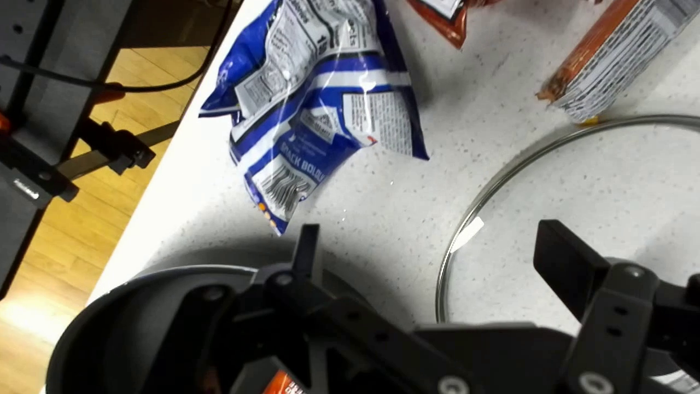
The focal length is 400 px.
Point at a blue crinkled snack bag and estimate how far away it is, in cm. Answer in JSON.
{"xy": [327, 104], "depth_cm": 24.1}
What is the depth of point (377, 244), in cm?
31.8
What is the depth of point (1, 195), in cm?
34.9
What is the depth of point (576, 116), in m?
0.268
